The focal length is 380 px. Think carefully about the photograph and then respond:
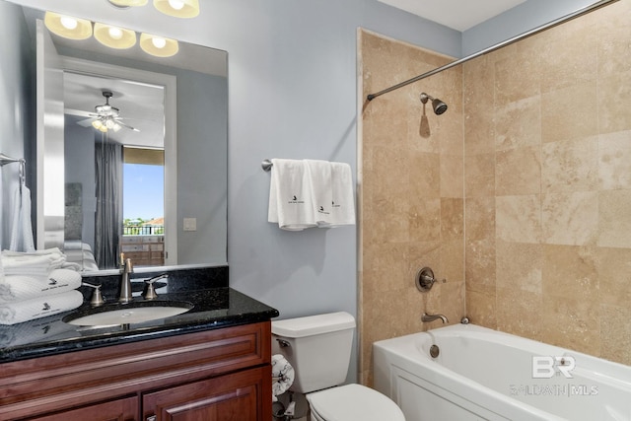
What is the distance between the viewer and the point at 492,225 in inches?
103

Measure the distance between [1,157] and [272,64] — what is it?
1.26m

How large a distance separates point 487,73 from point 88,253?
267 cm

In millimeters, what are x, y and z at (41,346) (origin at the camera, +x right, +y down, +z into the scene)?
(-747, 371, 1036)

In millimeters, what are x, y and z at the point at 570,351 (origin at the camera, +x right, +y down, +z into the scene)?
(1438, 796, 2143)

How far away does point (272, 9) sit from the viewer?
203 cm

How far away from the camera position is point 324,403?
5.79 feet

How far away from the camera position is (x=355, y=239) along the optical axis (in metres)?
2.29

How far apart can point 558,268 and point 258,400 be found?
1.88 metres

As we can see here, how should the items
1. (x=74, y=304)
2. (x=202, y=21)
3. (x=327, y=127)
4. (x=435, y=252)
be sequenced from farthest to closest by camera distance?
(x=435, y=252) → (x=327, y=127) → (x=202, y=21) → (x=74, y=304)

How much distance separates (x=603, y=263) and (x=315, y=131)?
1.72 meters

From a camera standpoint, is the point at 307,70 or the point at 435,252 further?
the point at 435,252

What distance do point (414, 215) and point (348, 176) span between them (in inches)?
27.1

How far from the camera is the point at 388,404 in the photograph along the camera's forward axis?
1.75 m

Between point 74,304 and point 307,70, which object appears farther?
point 307,70

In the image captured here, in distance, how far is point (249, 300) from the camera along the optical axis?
1579mm

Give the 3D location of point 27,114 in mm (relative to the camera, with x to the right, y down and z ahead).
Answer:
(-1122, -372, 1478)

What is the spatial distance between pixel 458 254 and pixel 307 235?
1286 mm

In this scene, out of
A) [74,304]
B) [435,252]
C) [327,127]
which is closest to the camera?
[74,304]

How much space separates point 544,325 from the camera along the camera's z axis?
90.7 inches

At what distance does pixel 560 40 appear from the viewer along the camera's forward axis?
2.24m

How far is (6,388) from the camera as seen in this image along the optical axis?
100 cm
